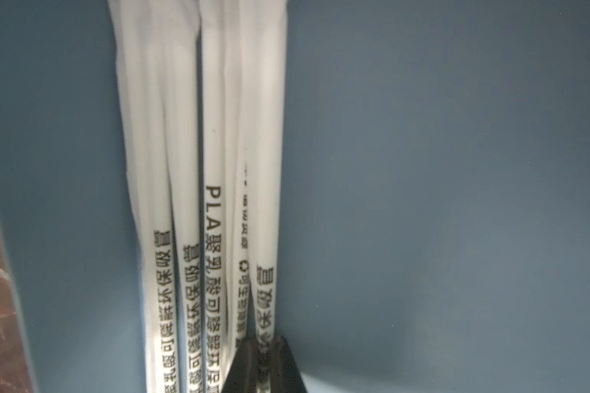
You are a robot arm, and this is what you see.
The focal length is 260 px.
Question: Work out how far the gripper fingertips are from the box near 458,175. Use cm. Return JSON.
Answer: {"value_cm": 8.2}

